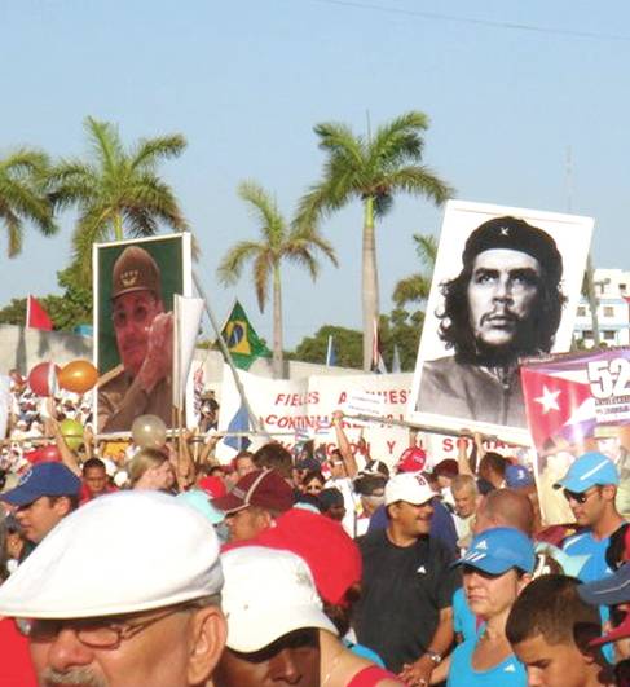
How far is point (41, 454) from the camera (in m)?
15.516
